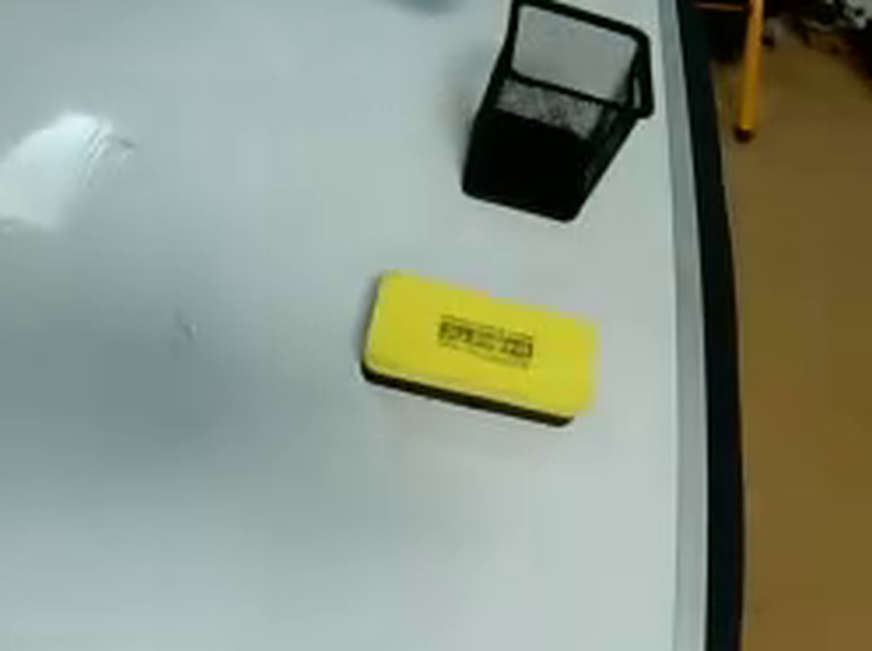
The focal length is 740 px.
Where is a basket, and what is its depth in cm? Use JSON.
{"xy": [534, 134], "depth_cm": 38.1}
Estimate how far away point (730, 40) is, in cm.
187.0
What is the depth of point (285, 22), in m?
0.441
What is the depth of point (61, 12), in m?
0.394
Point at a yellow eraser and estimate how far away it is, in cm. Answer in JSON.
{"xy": [439, 337], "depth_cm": 34.2}
